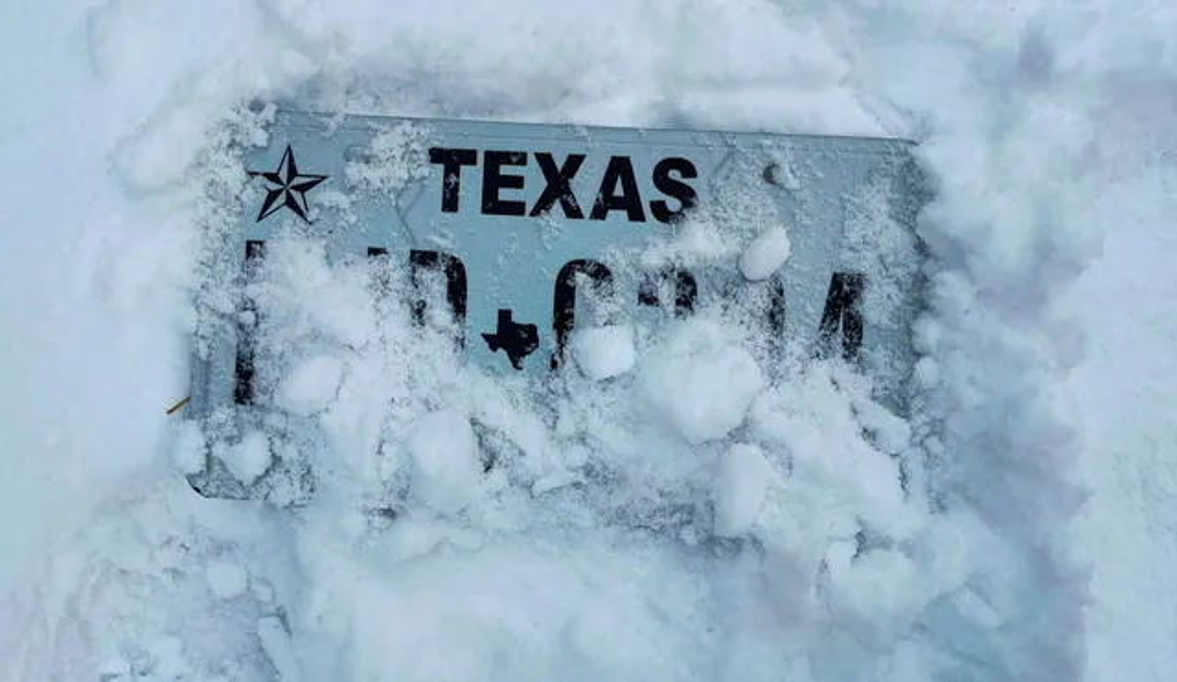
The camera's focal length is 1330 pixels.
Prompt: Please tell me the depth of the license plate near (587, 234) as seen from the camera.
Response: 58.8 cm.

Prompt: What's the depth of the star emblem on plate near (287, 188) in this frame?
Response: 59.5 cm.

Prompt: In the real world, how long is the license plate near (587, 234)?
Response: 30.1 cm.

